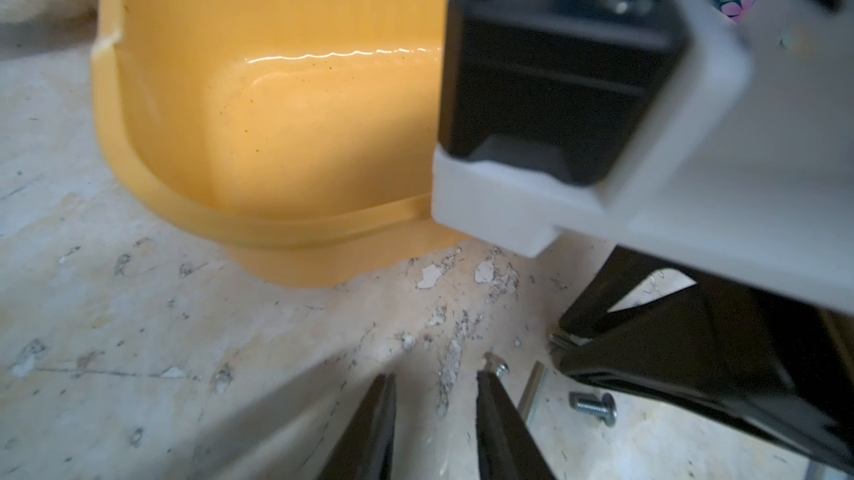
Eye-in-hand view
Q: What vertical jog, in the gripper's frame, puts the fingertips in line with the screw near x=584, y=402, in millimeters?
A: Move the gripper 43 millimeters down.
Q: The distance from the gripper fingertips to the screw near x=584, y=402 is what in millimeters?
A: My estimate: 78 millimeters.
